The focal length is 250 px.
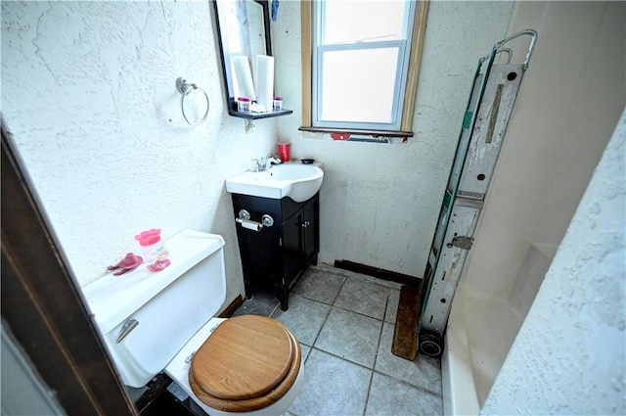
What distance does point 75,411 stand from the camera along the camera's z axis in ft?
1.16

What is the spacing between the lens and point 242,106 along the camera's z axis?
1342 mm

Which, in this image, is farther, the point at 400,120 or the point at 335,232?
the point at 335,232

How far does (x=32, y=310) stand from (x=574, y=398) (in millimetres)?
712

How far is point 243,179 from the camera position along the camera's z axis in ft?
4.65

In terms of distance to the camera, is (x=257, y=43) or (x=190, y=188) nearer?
(x=190, y=188)

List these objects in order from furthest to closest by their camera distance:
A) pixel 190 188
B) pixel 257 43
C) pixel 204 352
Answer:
pixel 257 43 > pixel 190 188 > pixel 204 352

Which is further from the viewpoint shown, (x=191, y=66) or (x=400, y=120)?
(x=400, y=120)

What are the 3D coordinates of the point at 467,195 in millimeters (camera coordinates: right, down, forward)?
(658, -54, 1055)

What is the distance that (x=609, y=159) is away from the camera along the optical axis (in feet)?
1.13

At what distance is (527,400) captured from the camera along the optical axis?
1.42 ft

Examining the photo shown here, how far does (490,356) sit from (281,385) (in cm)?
115

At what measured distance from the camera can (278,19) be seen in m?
1.53

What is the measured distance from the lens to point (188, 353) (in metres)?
0.96

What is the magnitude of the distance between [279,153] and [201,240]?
38.7 inches

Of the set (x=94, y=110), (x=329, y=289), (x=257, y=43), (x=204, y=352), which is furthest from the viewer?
(x=329, y=289)

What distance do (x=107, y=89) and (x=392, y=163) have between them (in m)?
1.45

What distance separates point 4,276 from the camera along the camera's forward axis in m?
0.26

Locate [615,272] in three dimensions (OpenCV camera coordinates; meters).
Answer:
(0.38, 0.08, 0.31)

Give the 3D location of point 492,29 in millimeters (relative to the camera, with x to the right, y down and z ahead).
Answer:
(884, -877, 1216)

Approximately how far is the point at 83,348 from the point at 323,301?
1.51 metres

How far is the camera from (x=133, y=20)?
2.81 feet

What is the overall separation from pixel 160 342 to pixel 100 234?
0.43m
